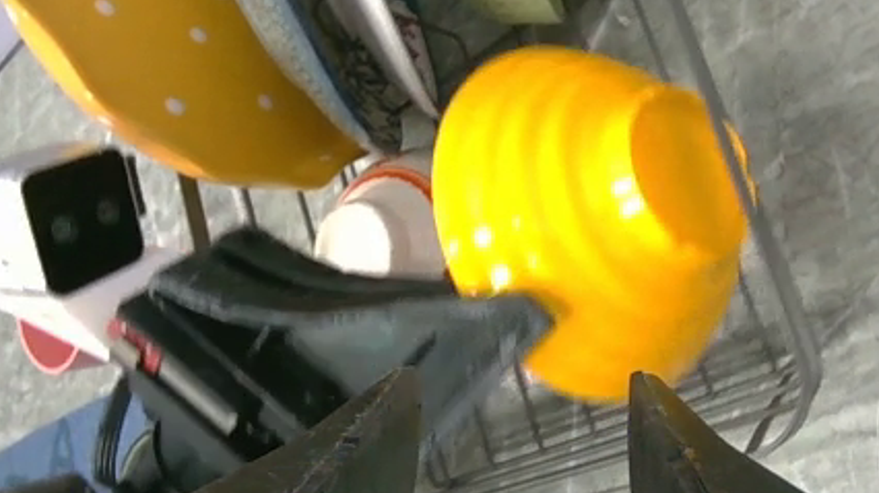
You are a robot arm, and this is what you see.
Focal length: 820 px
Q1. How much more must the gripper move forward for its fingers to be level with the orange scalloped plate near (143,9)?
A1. approx. 23.6 cm

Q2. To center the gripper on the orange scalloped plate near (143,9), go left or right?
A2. left

